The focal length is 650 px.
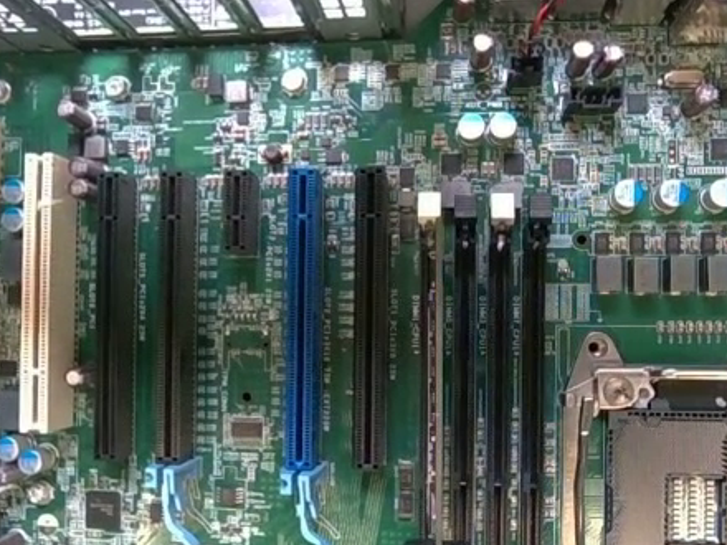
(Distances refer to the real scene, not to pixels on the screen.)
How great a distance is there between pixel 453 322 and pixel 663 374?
6.3 centimetres

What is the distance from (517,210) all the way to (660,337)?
0.057 m

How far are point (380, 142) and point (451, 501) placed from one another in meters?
0.112

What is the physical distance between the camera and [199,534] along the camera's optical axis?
0.204 m

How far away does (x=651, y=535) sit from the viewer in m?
0.183

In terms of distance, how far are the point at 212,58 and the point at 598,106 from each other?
0.400ft

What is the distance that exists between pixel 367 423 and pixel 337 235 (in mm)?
59

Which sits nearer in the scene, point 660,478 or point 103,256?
point 660,478

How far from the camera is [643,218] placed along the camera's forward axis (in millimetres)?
193

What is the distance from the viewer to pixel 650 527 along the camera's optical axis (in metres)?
0.184

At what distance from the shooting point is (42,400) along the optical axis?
0.652 feet

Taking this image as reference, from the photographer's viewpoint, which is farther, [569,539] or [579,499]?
[569,539]

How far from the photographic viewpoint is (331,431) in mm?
201

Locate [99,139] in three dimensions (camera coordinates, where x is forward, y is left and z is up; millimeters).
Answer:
(218, 86, 43)

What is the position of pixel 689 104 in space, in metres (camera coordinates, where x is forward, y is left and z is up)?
(0.189, -0.096, 0.049)

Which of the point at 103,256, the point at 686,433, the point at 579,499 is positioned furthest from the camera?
the point at 103,256

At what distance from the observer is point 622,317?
191 mm

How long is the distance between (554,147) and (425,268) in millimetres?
54

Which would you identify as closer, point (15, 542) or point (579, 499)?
point (579, 499)

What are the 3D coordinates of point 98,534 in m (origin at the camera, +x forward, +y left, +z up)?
(0.208, 0.086, -0.085)

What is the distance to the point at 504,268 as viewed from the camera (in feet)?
0.634

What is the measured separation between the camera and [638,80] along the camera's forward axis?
197 millimetres

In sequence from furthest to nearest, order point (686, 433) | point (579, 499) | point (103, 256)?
point (103, 256)
point (686, 433)
point (579, 499)
